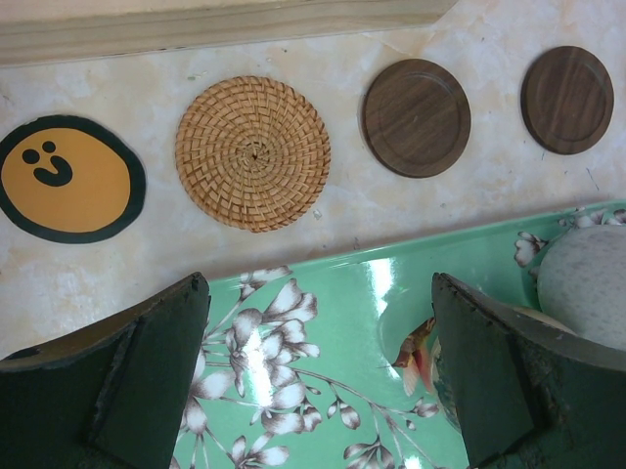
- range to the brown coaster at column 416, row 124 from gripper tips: 191 mm.
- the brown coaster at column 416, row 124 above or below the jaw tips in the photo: Above.
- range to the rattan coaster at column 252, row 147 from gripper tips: 150 mm.
